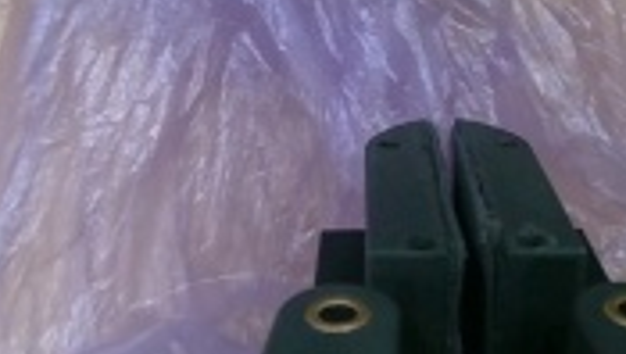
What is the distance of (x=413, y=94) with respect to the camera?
12.4 centimetres

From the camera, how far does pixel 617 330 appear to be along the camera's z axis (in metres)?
0.064

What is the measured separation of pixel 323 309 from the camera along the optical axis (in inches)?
2.80

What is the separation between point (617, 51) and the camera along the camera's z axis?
0.450 feet

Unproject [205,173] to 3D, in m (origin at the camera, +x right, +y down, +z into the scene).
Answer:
(-0.016, -0.001, 0.122)

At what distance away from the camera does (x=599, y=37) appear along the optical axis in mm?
139

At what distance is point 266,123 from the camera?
12.7cm

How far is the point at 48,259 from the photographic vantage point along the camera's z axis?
0.111 m

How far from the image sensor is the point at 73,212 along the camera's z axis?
4.58 inches

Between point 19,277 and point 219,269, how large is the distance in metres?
0.027

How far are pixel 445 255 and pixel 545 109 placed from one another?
60 mm

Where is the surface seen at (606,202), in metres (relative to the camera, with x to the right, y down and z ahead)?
(0.044, 0.004, 0.113)

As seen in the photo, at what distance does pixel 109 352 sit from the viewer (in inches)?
3.99

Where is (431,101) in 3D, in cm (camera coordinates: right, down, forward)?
(1.9, -1.2, 12.3)
